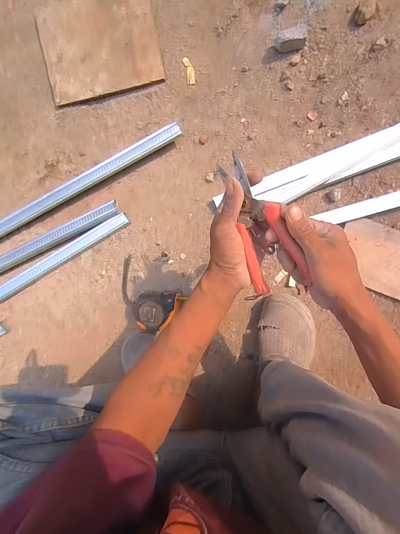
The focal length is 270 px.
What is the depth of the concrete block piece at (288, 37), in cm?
51.9
